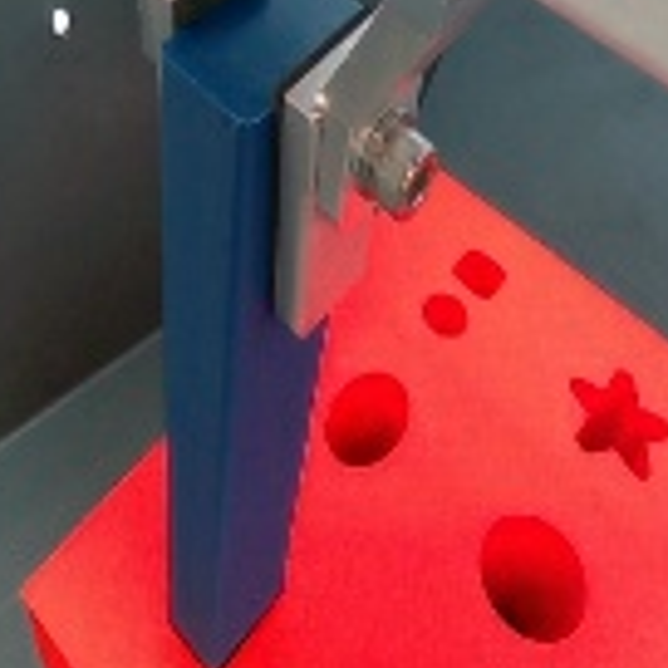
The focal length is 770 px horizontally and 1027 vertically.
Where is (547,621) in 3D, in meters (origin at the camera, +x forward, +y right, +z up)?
(0.283, 0.075, -0.077)

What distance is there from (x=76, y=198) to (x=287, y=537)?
0.510 ft

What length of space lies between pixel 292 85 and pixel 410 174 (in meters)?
0.023

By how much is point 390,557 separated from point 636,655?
7.9cm

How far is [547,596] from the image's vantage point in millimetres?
282

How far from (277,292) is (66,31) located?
18.2cm

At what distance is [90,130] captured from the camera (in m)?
0.301

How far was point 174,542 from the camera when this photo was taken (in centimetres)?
19.9

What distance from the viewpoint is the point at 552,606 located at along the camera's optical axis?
28.1cm

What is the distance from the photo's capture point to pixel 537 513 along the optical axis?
0.274 m

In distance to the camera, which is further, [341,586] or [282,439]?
[341,586]

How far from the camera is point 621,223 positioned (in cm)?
37.7

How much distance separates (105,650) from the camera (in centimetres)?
22.7

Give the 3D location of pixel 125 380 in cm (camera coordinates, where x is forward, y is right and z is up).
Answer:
(33.8, -9.5, -1.6)

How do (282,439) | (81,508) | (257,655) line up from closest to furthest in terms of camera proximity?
1. (282,439)
2. (257,655)
3. (81,508)

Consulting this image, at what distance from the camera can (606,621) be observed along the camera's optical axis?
0.257 m

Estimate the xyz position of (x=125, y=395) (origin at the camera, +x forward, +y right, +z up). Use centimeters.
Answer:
(33.4, -9.3, -2.0)

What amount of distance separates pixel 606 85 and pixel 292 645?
261 mm

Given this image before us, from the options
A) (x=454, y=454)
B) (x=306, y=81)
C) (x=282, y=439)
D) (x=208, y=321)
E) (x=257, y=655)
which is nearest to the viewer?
(x=306, y=81)

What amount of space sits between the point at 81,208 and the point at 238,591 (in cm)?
16.0

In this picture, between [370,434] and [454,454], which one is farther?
[370,434]

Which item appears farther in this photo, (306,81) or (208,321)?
(208,321)

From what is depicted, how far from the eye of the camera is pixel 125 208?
324 millimetres
